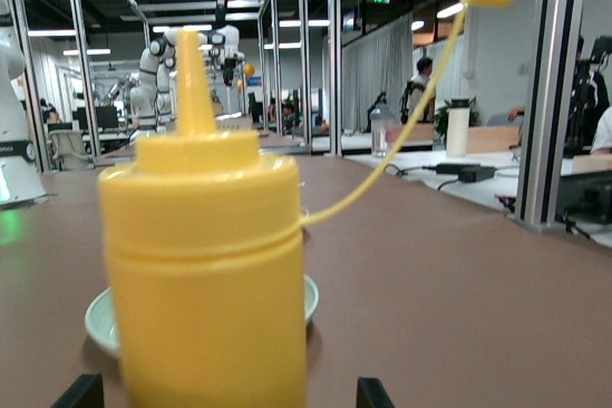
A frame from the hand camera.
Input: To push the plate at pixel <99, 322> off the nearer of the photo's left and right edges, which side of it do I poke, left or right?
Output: right
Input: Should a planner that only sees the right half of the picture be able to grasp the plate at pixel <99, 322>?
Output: no
